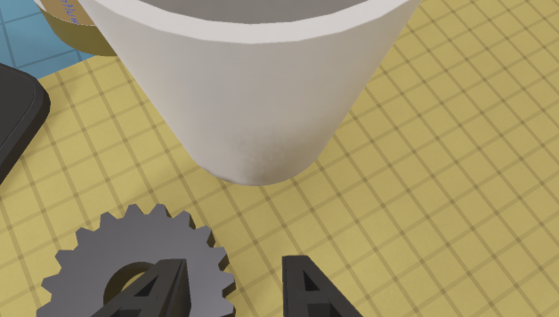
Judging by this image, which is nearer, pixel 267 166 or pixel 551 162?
pixel 267 166

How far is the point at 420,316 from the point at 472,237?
0.088 feet

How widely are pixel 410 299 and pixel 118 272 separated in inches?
2.89

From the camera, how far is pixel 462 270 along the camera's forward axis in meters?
0.13

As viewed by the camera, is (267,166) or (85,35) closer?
(267,166)

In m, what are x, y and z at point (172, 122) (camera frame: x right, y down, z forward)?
(-0.023, -0.008, 0.101)

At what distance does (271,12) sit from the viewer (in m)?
0.13

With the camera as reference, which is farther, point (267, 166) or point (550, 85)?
point (550, 85)

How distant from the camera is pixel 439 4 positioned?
16.3 cm

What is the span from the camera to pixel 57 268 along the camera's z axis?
123 mm

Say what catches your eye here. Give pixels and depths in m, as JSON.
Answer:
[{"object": "cup", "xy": [250, 73], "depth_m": 0.066}, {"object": "gear", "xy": [129, 258], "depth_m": 0.112}]

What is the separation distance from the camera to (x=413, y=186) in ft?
0.44

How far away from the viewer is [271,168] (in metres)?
0.12

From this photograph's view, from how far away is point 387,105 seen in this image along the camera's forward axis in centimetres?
14.6

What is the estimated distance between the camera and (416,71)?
0.15 metres

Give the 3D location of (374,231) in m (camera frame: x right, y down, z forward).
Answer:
(0.026, 0.020, 0.130)

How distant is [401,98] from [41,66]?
11.4 cm

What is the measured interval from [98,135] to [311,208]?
6.6 cm
